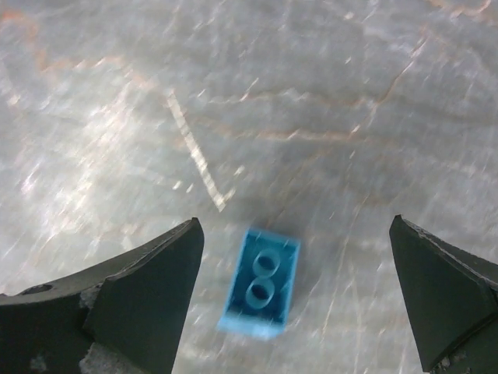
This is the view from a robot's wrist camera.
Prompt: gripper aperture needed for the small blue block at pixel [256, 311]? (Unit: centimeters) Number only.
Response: 3.1

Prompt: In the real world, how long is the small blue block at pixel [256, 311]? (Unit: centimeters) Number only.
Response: 5.3

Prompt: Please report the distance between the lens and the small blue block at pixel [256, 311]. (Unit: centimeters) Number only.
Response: 16.9

